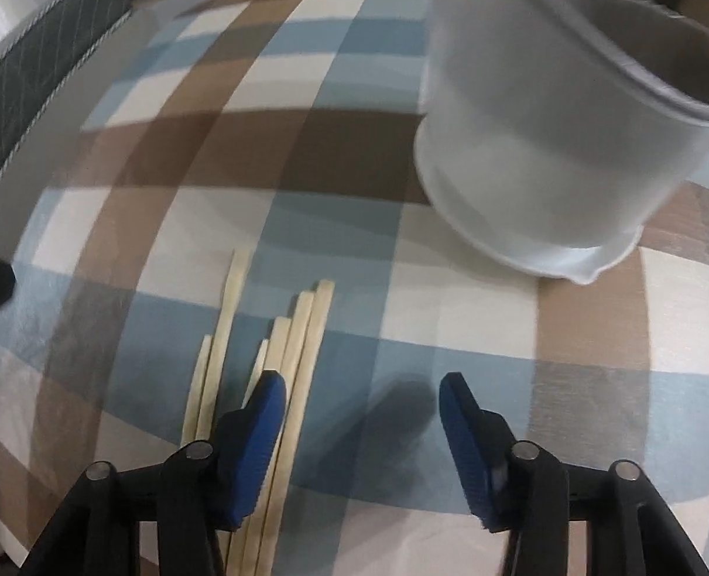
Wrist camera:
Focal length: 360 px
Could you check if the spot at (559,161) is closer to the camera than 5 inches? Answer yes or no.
Yes
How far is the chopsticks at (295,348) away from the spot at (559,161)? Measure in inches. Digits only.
4.5
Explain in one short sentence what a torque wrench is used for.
A torque wrench is used to tighten a bolt or nut to a set torque.
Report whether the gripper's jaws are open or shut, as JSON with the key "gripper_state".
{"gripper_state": "open"}
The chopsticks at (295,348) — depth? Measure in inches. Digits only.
5.5
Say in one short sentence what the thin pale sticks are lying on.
The thin pale sticks are lying on a checked cloth.
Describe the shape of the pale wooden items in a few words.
Long, thin and straight
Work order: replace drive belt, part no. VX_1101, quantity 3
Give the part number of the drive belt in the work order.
VX_1101
